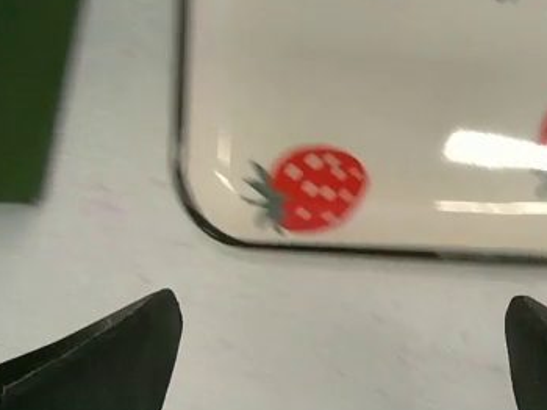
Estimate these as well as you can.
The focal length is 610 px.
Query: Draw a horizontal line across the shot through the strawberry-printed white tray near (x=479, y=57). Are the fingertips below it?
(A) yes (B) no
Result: A
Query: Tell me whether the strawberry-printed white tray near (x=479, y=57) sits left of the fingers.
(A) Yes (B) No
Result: B
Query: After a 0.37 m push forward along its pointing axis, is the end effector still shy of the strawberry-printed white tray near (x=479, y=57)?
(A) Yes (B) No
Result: B
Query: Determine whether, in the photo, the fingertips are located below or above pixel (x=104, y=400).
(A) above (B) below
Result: A
